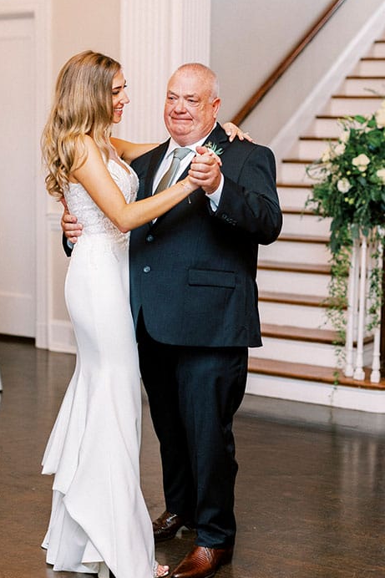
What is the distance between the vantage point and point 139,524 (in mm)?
3333

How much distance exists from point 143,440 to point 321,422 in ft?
3.55

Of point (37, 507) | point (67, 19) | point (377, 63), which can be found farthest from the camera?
point (377, 63)

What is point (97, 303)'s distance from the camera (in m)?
3.35

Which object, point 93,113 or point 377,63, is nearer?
point 93,113

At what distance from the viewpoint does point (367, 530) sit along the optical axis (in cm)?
396

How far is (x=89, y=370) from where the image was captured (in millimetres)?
3396

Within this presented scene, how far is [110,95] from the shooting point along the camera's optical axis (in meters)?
3.26

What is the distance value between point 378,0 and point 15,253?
4584 millimetres

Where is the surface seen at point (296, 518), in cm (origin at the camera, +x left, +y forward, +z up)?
(-44, 408, -96)

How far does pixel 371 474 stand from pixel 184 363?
5.45ft

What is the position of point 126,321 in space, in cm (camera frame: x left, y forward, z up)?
(23, 338, -11)

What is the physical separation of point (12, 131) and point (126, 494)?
16.7 feet

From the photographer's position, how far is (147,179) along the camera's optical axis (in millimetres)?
3539

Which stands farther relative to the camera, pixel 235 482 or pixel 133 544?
pixel 235 482

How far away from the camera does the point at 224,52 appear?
292 inches

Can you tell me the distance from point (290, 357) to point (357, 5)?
14.7ft

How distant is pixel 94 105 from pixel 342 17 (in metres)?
6.35

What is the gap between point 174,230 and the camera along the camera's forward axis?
3.37 metres

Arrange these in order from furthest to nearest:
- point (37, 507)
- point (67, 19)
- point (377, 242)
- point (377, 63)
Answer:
point (377, 63) → point (67, 19) → point (377, 242) → point (37, 507)

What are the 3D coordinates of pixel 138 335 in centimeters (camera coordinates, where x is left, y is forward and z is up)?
(20, 352, -17)

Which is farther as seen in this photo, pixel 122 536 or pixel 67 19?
pixel 67 19

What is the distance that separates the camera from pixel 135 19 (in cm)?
646
